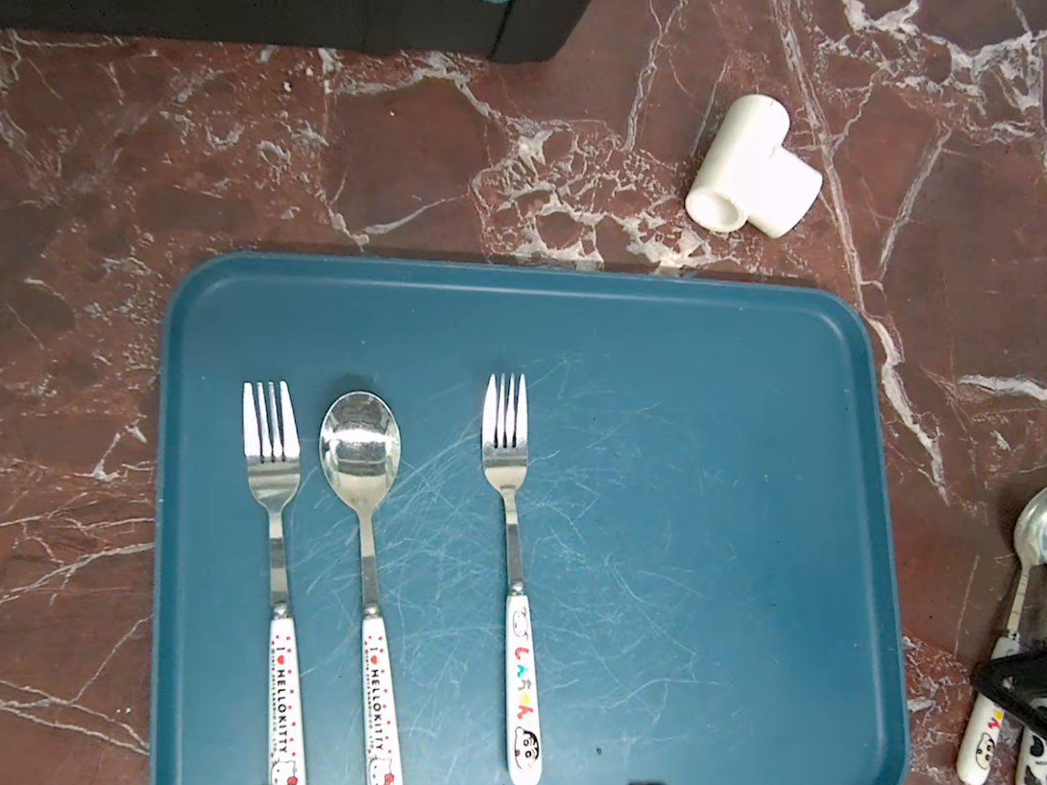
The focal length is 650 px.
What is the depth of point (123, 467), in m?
0.291
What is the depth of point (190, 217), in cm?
31.1
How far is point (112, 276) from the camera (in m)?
0.300
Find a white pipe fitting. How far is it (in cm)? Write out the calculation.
Location: (757, 186)
Endpoints: (709, 148), (814, 199)
Span in pixels = √((814 - 709)² + (199 - 148)²) = 117 px
True span ≈ 6.2 cm
Depth = focal length × true span / span in pixels = 650 × 6.2 / 117 = 34.4 cm
